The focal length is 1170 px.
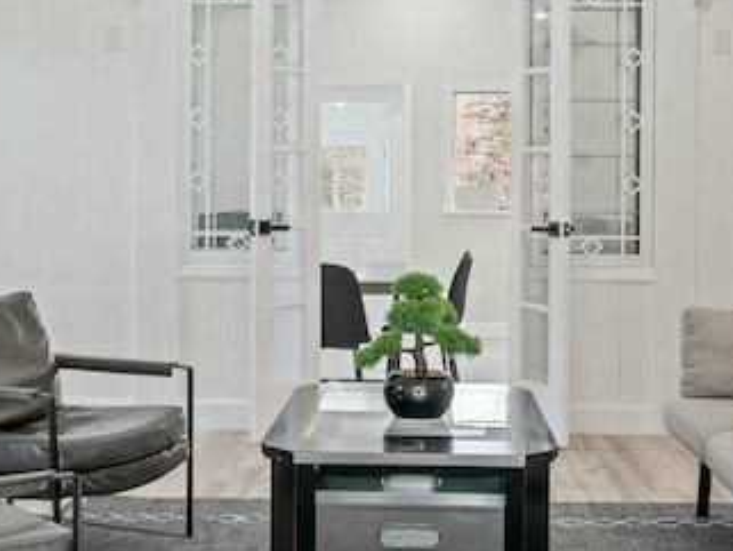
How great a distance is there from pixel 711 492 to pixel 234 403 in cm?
230

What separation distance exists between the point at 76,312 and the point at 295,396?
207 centimetres

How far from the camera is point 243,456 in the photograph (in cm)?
514

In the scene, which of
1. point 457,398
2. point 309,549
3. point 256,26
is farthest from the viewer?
point 256,26

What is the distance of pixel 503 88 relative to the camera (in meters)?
8.59

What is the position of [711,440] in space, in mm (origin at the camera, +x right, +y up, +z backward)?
(1071, -509, -3624)

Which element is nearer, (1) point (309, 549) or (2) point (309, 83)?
(1) point (309, 549)

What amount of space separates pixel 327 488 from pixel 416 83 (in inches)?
235

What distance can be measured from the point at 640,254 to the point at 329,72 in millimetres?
3773

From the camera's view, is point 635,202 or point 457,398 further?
point 635,202

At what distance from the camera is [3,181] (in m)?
5.48

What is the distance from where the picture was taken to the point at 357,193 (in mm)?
8961

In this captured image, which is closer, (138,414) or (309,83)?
(138,414)

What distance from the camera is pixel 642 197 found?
5.51 m

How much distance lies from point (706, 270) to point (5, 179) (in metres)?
3.30

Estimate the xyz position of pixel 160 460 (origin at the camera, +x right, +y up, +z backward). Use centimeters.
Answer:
(-64, -57, -370)

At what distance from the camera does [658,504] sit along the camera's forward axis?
4.32m

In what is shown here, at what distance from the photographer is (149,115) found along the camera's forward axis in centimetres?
552

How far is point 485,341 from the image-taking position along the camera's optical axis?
343 inches

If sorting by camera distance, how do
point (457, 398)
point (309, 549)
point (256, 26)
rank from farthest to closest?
1. point (256, 26)
2. point (457, 398)
3. point (309, 549)

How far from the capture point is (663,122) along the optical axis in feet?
17.8

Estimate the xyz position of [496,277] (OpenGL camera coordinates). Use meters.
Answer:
(0.99, -0.02, -8.88)

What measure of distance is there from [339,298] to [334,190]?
3129 millimetres
